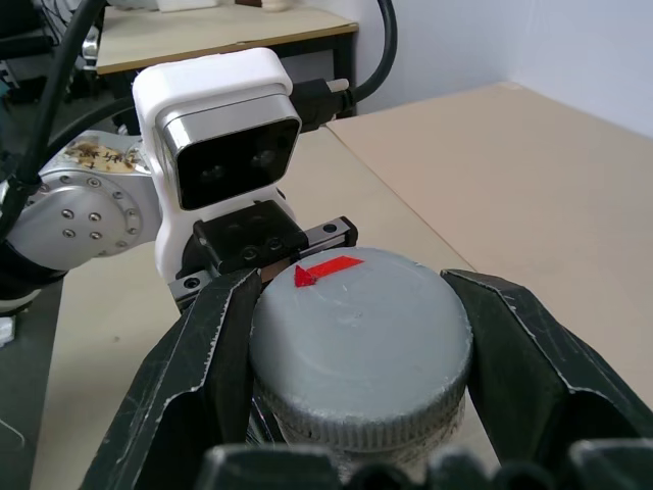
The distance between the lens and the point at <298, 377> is 8.0 centimeters.
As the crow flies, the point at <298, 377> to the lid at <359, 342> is 1.5 centimeters.
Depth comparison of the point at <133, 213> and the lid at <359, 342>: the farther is the point at <133, 213>.
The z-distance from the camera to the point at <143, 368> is 6.3 centimeters.
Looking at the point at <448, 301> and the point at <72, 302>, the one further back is the point at <72, 302>.
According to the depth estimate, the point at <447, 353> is 7.9 centimeters from the camera.
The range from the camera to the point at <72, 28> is 12.7 centimeters.
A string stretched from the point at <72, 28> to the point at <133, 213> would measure 10.6 centimeters.
